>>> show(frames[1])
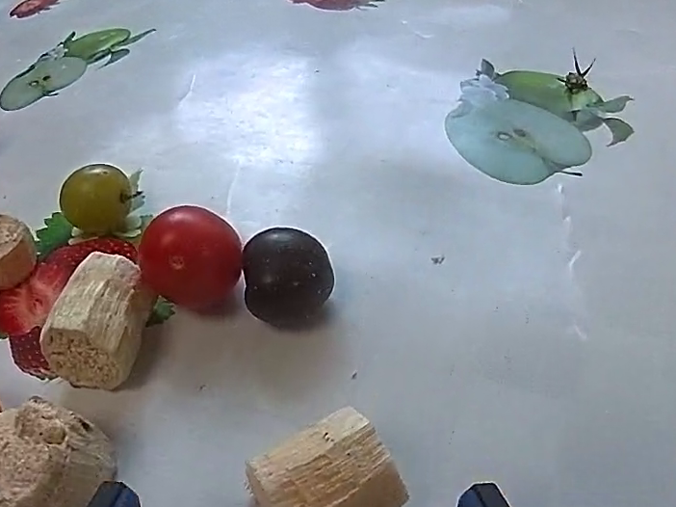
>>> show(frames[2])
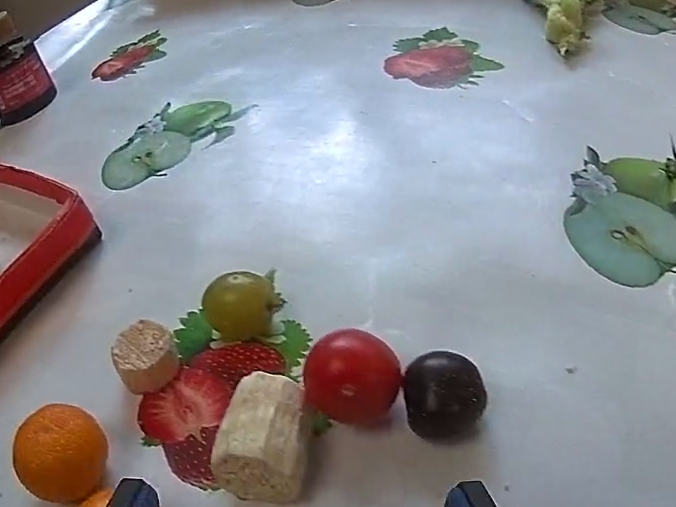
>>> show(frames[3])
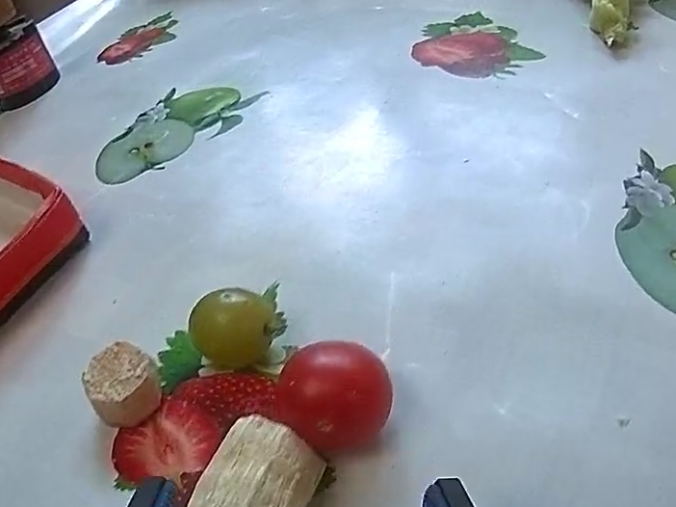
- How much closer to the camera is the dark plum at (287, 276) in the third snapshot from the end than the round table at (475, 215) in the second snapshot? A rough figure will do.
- 8 centimeters
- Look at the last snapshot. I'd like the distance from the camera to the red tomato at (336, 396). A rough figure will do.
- 15 centimeters
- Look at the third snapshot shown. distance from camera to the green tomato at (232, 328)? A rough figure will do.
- 18 centimeters
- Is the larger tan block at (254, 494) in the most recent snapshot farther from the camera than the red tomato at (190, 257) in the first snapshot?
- No
